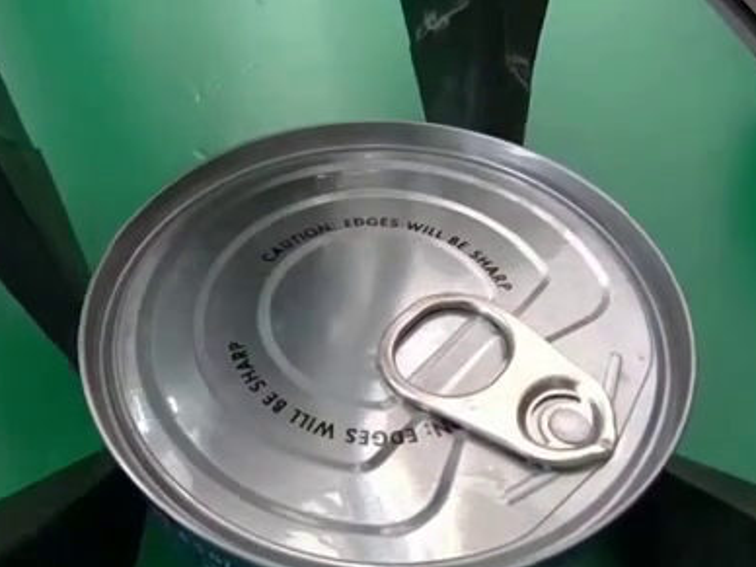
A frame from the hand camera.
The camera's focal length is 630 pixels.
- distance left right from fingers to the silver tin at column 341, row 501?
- left: 0.3 inches
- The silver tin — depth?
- 2.8 inches
